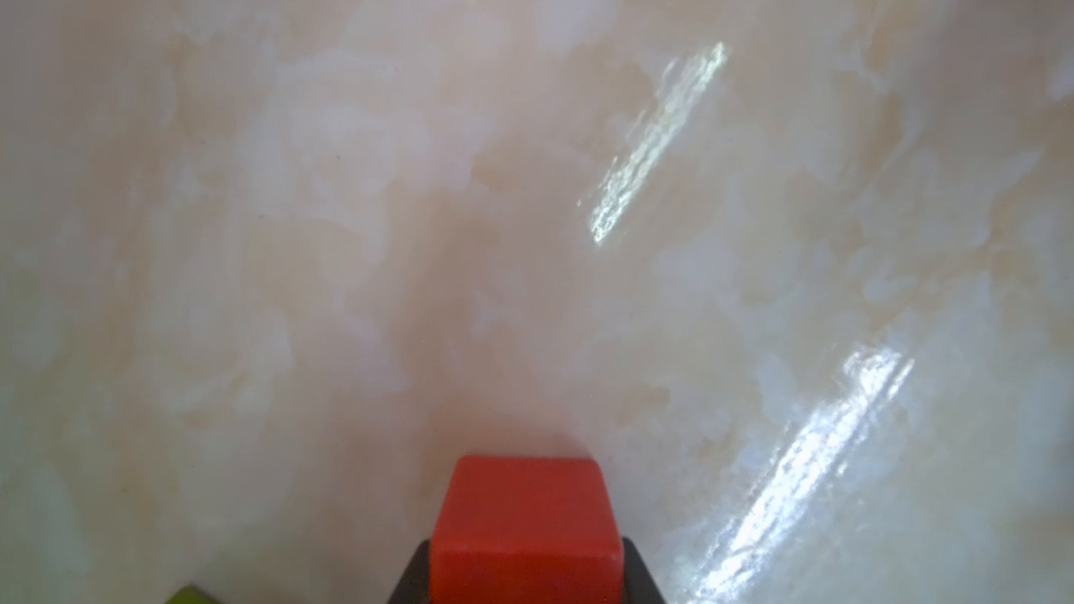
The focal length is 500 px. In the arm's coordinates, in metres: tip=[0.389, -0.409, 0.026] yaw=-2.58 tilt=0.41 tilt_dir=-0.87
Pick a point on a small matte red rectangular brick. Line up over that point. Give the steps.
Small matte red rectangular brick: at (522, 568)
Where the gripper would land: (525, 562)
Gap right in the picture ~ 0.001 m
Gap up in the picture ~ 0.013 m
Picture right, in the arm's axes = (cos(yaw), sin(yaw)) = (cos(-2.58), sin(-2.58)) = (-0.846, -0.533)
Picture up, in the arm's axes = (-sin(yaw), cos(yaw)) = (0.533, -0.846)
Move = gap right * picture right + gap up * picture up = 0.001 * (-0.846, -0.533) + 0.013 * (0.533, -0.846) = (0.006, -0.012) m
New position = tip + move = (0.389, -0.409) + (0.006, -0.012) = (0.395, -0.421) m
Distance to move = sqrt(0.006**2 + (-0.012)**2) = 0.013 m
Lined up before the move (within 0.02 m)? 0.013 < 0.02, so yes
